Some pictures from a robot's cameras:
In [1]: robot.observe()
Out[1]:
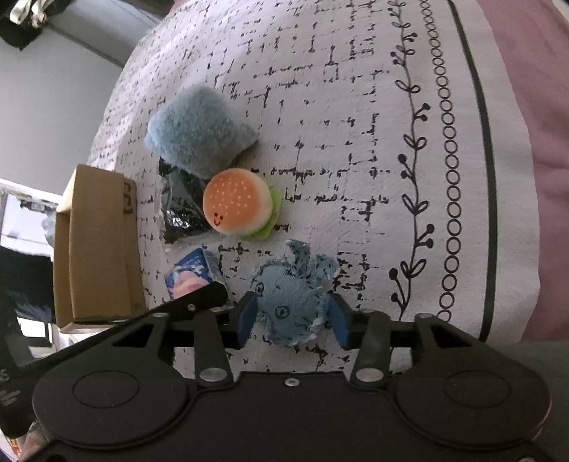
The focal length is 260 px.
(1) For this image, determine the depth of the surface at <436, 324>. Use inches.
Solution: 3.0
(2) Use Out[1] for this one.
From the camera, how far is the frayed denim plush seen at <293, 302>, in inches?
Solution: 5.2
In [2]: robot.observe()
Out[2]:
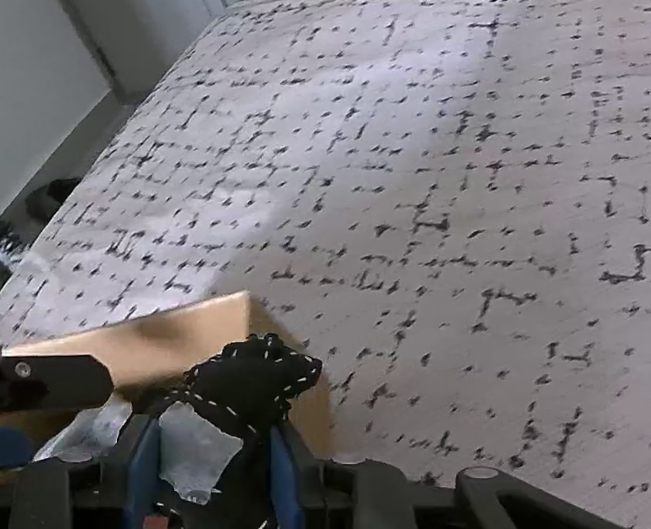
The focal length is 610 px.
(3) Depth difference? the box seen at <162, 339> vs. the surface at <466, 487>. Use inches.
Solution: 7.3
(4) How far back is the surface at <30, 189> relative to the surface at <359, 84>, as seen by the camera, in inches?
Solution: 37.3
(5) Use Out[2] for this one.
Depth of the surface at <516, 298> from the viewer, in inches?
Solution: 12.2
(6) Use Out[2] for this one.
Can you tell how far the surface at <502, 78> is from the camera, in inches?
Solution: 18.0
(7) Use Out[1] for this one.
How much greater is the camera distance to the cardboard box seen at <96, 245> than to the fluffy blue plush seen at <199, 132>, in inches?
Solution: 3.1
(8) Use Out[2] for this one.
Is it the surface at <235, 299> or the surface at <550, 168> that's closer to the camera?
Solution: surface at <235, 299>
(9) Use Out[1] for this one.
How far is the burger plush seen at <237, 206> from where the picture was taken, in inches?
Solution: 7.0
